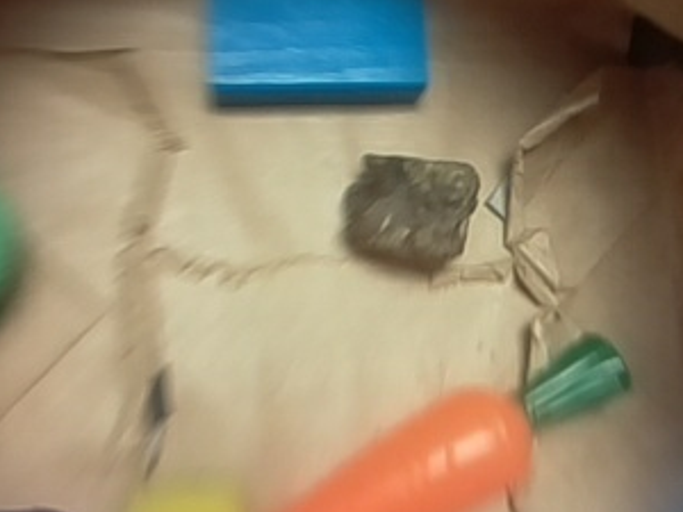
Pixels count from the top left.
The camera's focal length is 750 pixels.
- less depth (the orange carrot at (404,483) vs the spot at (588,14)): The orange carrot at (404,483)
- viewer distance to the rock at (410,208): 20.3 centimeters
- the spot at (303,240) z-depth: 21.1 centimeters
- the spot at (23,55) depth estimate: 20.7 centimeters
